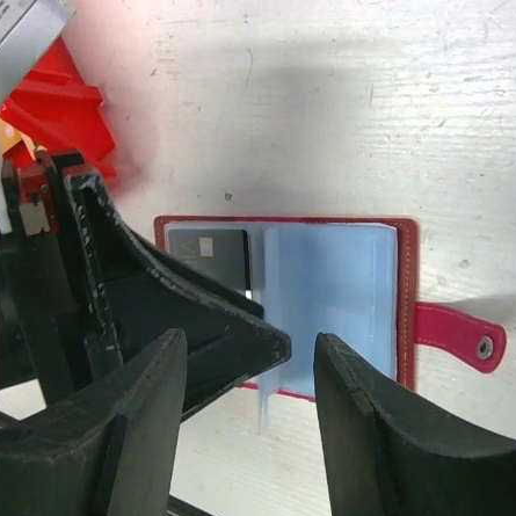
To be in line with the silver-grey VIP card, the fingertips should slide 2.3 centimetres left.
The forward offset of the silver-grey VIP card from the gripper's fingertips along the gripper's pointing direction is 11.9 centimetres.
